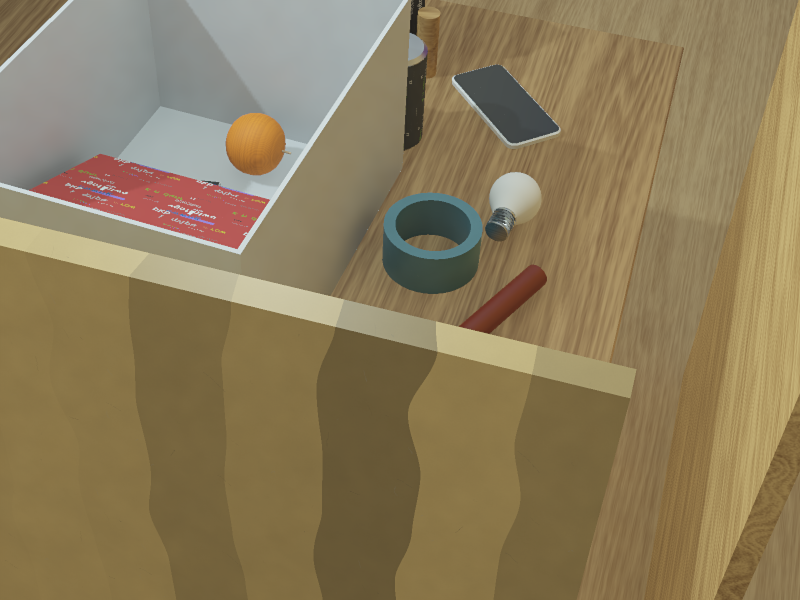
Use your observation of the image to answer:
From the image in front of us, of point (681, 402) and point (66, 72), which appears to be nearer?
point (66, 72)

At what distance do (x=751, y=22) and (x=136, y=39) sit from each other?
1.769 m

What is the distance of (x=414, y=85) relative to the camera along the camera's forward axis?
4.378 ft

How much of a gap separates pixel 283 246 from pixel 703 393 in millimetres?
687

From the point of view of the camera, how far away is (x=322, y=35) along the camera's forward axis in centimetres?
128.6

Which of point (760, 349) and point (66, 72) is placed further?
point (66, 72)

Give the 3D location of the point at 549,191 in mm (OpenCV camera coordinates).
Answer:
(164, -119, 1360)

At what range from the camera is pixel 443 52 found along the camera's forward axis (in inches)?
60.54

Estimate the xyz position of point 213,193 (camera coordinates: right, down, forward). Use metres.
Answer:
(-0.185, -0.106, 1.230)

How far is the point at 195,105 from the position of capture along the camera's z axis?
1415mm

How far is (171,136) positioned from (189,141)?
23 millimetres

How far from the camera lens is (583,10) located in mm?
2724

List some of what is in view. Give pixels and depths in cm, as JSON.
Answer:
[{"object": "bulb", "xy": [512, 204], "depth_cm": 127.7}, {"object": "phone", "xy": [506, 106], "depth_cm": 145.1}]

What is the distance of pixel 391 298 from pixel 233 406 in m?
0.538

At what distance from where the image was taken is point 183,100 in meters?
1.416

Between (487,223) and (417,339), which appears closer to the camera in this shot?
(417,339)

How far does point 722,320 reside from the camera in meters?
1.498

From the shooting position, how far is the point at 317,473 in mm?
729
